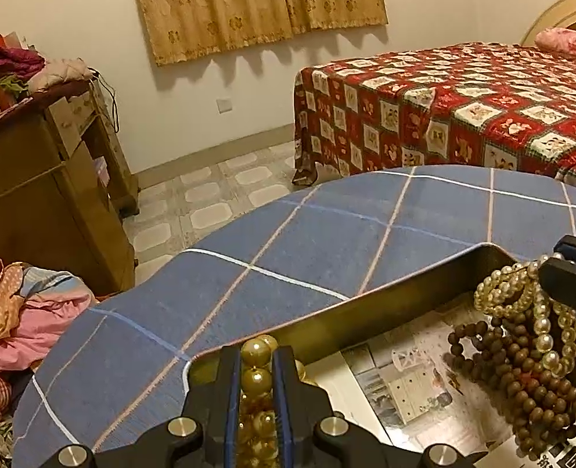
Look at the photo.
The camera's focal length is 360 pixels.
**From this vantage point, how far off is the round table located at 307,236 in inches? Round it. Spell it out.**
Twelve inches

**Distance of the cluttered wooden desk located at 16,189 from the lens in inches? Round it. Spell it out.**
Thirty-two inches

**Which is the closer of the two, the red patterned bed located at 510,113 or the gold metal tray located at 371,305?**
The gold metal tray

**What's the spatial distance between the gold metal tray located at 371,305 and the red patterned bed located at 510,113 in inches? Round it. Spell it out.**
Twenty-three inches

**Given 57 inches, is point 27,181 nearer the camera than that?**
Yes

